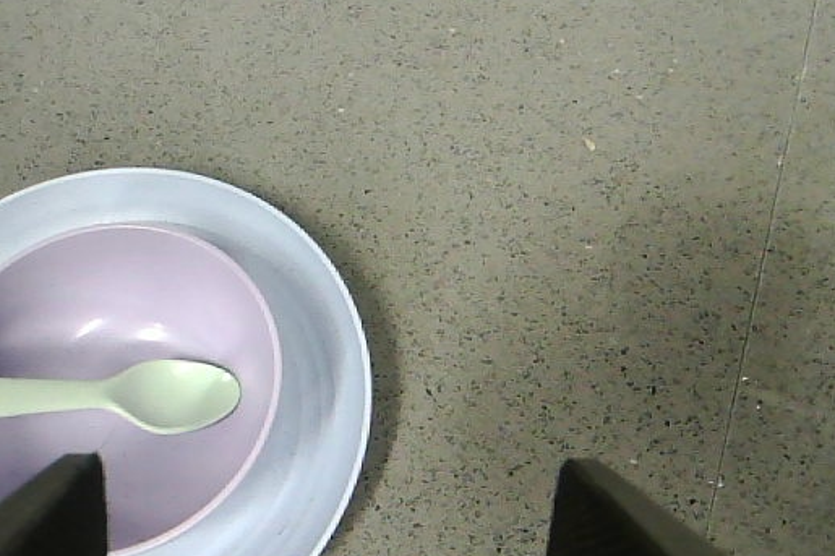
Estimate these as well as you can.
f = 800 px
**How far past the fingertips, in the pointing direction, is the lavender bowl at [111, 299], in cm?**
23.5 centimeters

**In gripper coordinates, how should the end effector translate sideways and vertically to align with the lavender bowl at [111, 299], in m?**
left: 0.097 meters, then down: 0.050 meters

